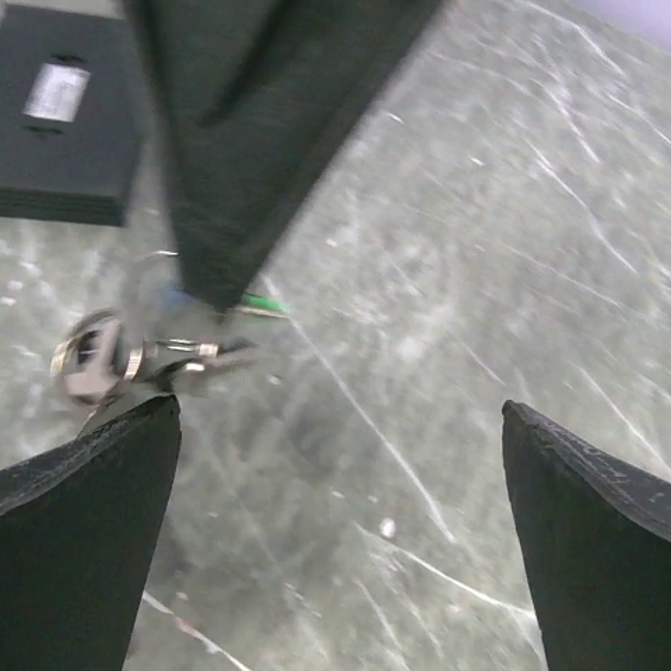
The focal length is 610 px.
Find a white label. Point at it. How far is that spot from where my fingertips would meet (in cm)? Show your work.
Where the fingertips would meet: at (340, 410), depth ≈ 14.9 cm
White label: at (59, 87), depth ≈ 35.7 cm
Ahead = object depth − fingertip depth = 35.7 − 14.9 = 20.8 cm
Right of the fingertips ≈ -17.6 cm
Down from the fingertips ≈ -16.8 cm
Distance = √(ahead² + right² + down²) = √(20.8² + (-17.6)² + (-16.8)²) = 32.0 cm
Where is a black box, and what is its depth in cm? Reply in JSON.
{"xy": [38, 150], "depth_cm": 33.1}
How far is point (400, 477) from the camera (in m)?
0.302
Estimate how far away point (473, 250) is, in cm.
38.6
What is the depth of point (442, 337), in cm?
34.8
